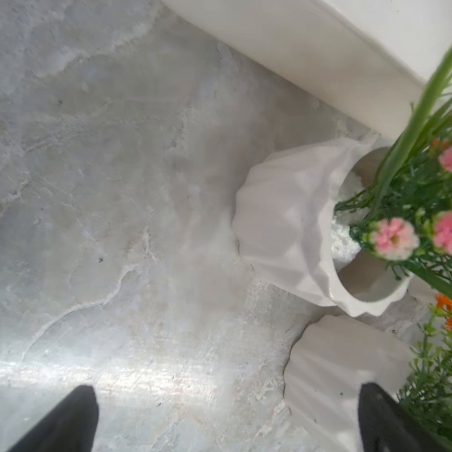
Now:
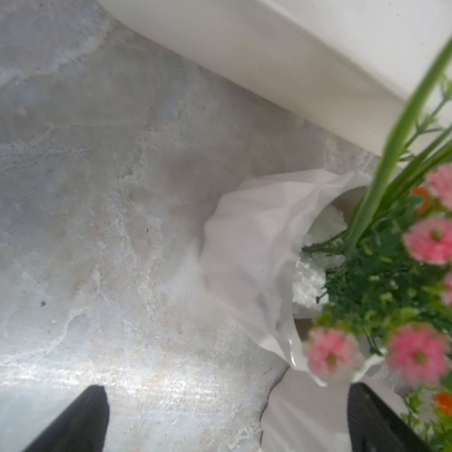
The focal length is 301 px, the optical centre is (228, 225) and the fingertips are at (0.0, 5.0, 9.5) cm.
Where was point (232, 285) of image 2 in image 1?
[268, 239]
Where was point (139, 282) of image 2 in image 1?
[181, 244]
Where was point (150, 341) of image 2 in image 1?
[190, 297]
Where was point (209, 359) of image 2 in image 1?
[240, 316]
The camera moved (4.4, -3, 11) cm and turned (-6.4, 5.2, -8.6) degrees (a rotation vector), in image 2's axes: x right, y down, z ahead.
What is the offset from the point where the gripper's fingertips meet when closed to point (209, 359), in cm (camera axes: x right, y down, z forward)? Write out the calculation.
Match in image 1: (240, 316)
Lens distortion: small
With the camera's turn undone = (240, 316) rotated by (6.4, -5.2, 8.6) degrees = (202, 279)
Parallax in y = 279 − 359 = -80 px
Pixels from centre = 279 − 225 = 54 px
Depth = (focal length × move down − pixels from centre × move ahead) / parallax = (301 × (-3) − 54 × 11) / (-80) = (-903 − 594) / (-80) = -1497 / (-80) = 18.7 cm
Right of the camera ≈ -1.1 cm
Down from the camera ≈ 7.8 cm
From the fingertips = (right, down, depth) − fingertips = (-1.1, 7.8, 18.7) − (0.0, 5.0, 9.5) = (-1.1, 2.8, 9.2) cm
Would the fingertips close on that exact spot? no
